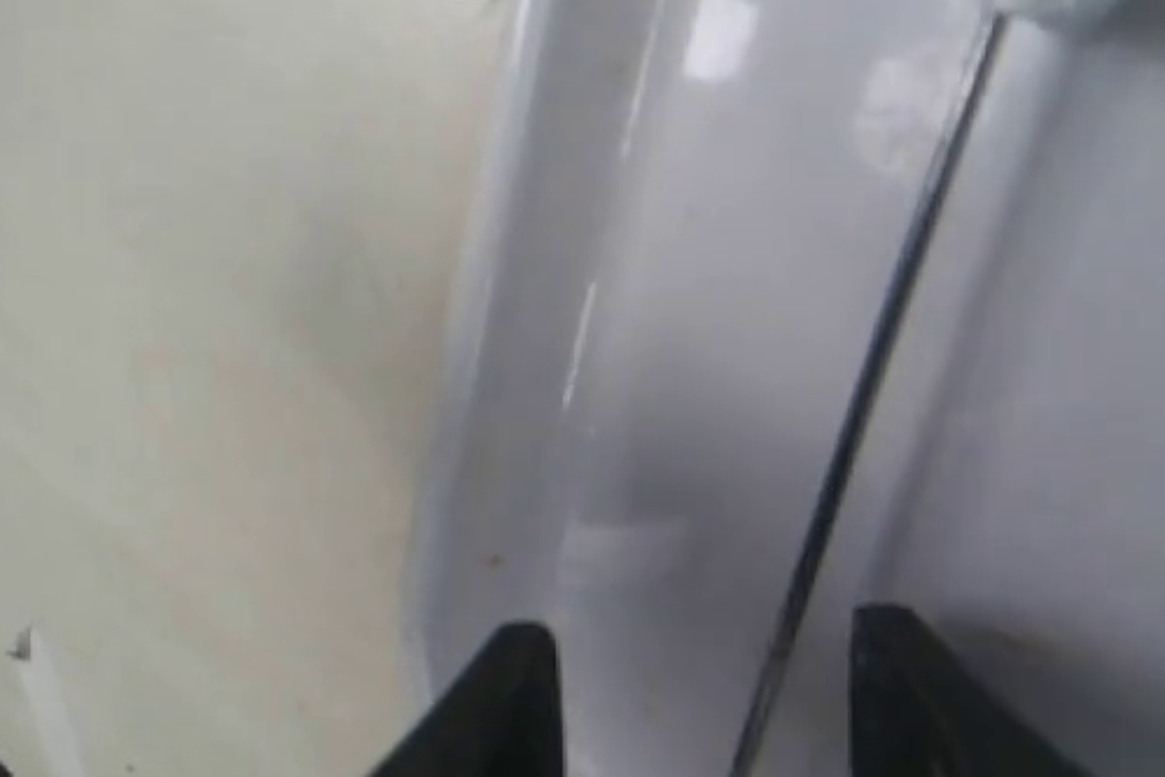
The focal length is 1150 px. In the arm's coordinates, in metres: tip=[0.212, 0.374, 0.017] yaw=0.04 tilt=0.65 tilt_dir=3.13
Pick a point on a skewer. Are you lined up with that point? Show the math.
Skewer: at (839, 465)
Where the gripper would land if lowered straight down: (825, 624)
Gap right in the picture ≈ 0.000 m
Gap up in the picture ≈ 0.021 m
Picture right, in the arm's axes = (cos(yaw), sin(yaw)) = (cos(0.04), sin(0.04)) = (0.999, 0.040)
Picture up, in the arm's axes = (-sin(yaw), cos(yaw)) = (-0.040, 0.999)
Move = gap right × picture right + gap up × picture up = 0.000 × (0.999, 0.040) + 0.021 × (-0.040, 0.999) = (-0.001, 0.021) m
Target = tip + move = (0.212, 0.374) + (-0.001, 0.021) = (0.211, 0.395) m
Length of the move = √((-0.001)² + 0.021²) = 0.021 m
Lined up (within 0.02 m)? 0.021 ≥ 0.02, so no
